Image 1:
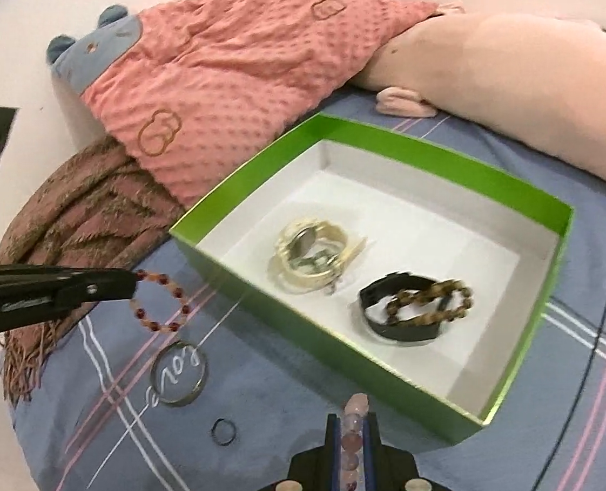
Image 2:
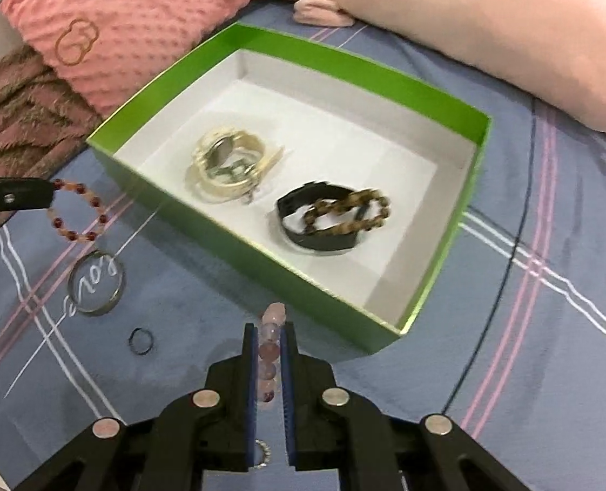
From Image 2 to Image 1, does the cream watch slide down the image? yes
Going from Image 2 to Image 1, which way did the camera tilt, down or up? up
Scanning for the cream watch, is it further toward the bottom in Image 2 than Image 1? no
